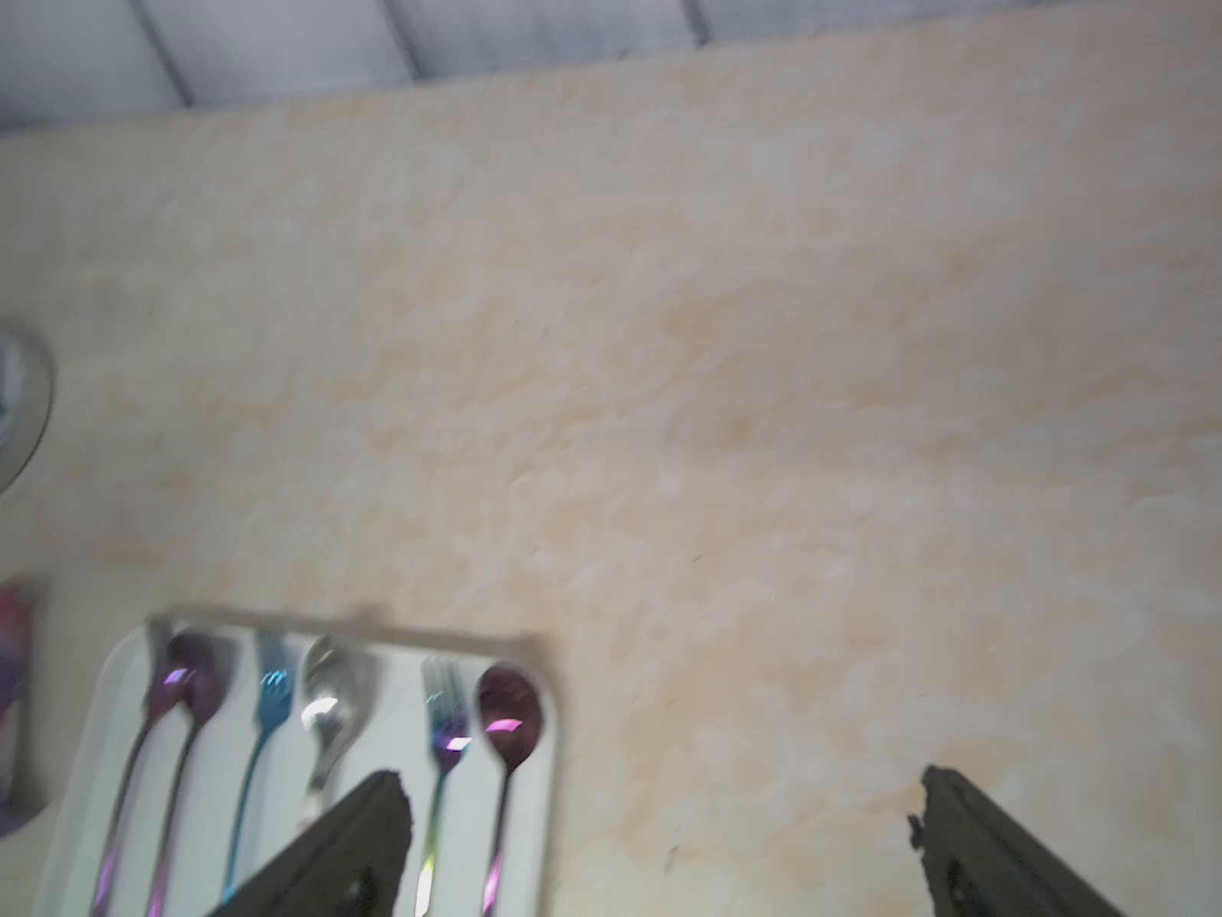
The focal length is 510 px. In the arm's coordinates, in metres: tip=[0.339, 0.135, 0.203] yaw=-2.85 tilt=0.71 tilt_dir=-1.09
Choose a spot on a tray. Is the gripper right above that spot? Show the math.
Tray: pixel (389, 688)
Spot straight below the gripper: (739, 659)
Gap right in the image ≈ -0.204 m
Gap up in the image ≈ -0.020 m
Image right, in the arm's axes = (cos(yaw), sin(yaw)) = (cos(-2.85), sin(-2.85)) = (-0.958, -0.287)
Image up, in the arm's axes = (-sin(yaw), cos(yaw)) = (0.287, -0.958)
Move = gap right × image right + gap up × image up = -0.204 × (-0.958, -0.287) + (-0.020) × (0.287, -0.958) = (0.190, 0.078) m
New position = tip + move = (0.339, 0.135) + (0.190, 0.078) = (0.529, 0.213) m
Distance to move = √(0.190² + 0.078²) = 0.205 m
Lined up (within 0.02 m)? 0.205 ≥ 0.02, so no
